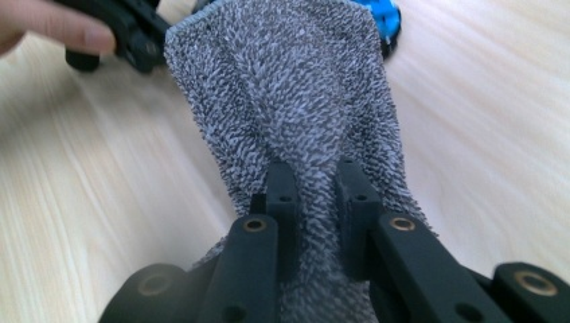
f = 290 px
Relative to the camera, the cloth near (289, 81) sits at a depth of 103 mm.
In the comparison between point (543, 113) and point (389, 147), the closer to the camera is point (389, 147).
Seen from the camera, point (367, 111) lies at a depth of 106 mm.
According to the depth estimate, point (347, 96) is 111 mm from the camera.
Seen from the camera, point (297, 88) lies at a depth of 102 mm.
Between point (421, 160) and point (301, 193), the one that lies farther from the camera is point (421, 160).
